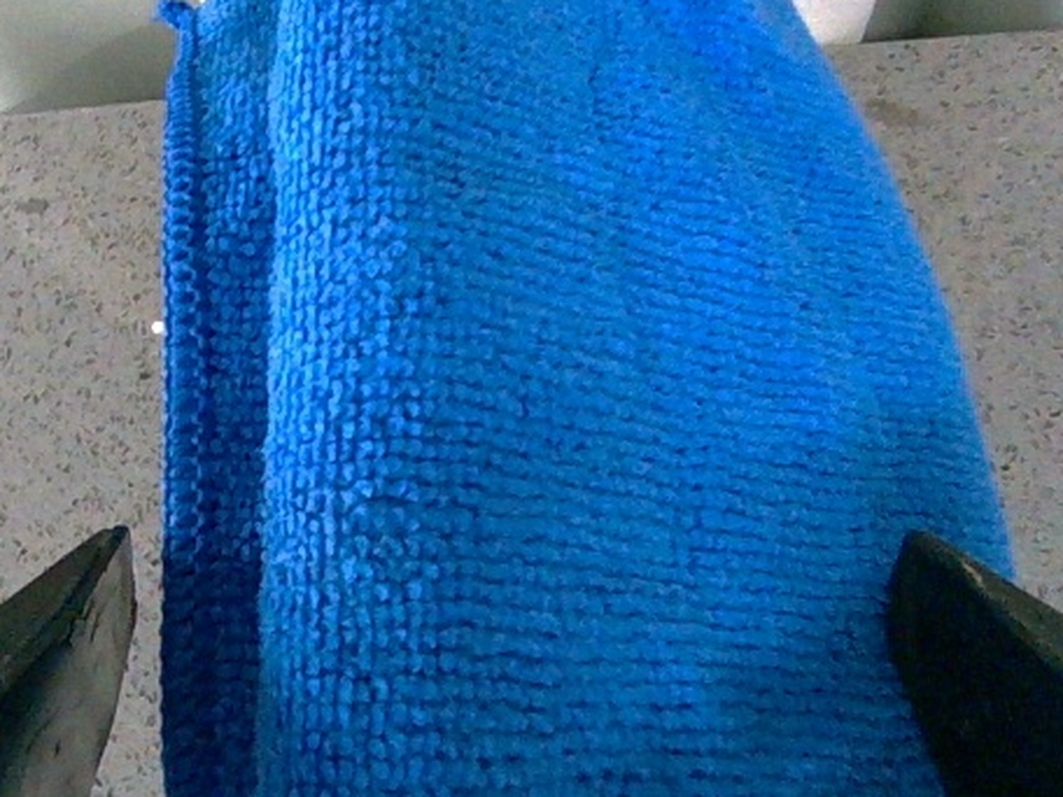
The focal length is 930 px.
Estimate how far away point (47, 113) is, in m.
0.351
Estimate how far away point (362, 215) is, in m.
0.090
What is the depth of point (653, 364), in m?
0.100
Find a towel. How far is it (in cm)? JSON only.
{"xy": [569, 406], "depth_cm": 9.1}
